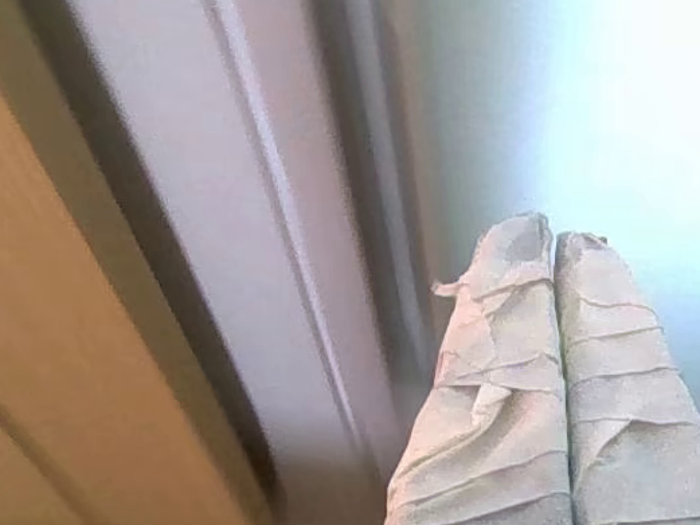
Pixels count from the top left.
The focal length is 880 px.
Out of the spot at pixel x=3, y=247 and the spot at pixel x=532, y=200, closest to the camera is the spot at pixel x=3, y=247.
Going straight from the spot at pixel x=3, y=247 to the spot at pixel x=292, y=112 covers 19.2cm.
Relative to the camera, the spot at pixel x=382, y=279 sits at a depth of 69.7cm.
